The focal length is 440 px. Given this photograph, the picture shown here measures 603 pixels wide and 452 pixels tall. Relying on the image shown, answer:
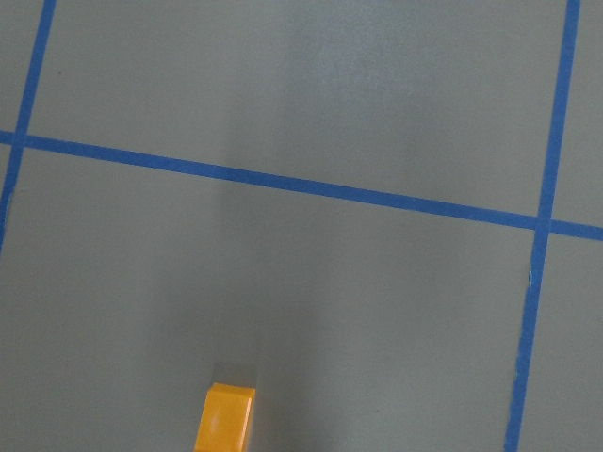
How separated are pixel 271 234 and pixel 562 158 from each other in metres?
0.221

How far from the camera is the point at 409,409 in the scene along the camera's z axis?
31.3 cm

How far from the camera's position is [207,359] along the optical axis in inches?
12.63

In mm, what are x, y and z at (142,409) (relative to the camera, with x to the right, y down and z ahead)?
(-118, 136, 320)

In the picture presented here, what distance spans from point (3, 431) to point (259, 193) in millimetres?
261

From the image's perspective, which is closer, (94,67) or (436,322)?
(436,322)

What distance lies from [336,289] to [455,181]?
0.119 m

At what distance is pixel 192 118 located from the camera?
1.090 feet

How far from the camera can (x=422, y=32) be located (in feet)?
1.081

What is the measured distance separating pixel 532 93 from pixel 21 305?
41.5cm

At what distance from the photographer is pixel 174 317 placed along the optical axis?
0.324 metres

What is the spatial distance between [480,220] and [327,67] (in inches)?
6.36

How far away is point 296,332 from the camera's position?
320 millimetres

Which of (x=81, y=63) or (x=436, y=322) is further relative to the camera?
(x=81, y=63)

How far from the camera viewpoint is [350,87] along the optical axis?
12.95 inches

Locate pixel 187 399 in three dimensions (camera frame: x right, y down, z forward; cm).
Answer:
(-8.4, 12.9, 32.0)

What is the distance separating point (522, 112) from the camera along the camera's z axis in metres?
0.323

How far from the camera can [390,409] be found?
0.314 meters

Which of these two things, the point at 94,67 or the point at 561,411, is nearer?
the point at 561,411

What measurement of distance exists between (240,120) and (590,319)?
11.59 inches

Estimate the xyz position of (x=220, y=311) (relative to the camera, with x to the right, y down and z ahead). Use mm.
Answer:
(-61, 64, 323)
